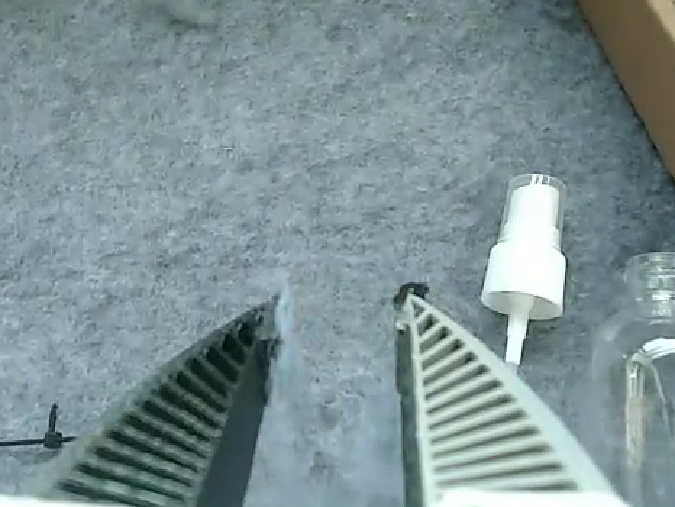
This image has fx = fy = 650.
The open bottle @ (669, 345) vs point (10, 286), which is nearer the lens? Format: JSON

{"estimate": "open bottle @ (669, 345)"}

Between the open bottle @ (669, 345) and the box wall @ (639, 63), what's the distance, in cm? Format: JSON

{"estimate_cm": 8.9}

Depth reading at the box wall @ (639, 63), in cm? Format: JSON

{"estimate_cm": 21.4}

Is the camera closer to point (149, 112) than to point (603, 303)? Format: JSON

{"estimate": false}

